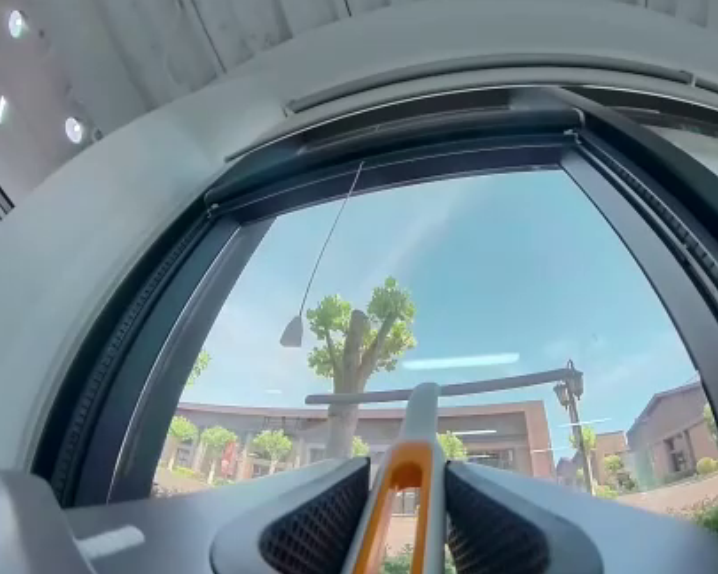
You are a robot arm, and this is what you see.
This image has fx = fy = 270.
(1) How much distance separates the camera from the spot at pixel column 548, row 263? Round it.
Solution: 0.31 m
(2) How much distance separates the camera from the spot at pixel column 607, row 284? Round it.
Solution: 0.25 m
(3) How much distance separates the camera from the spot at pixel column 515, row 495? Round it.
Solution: 0.05 m
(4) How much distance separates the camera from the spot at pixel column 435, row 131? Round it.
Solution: 0.45 m
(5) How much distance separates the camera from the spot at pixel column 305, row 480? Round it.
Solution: 0.07 m
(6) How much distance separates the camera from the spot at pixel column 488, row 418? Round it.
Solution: 0.20 m
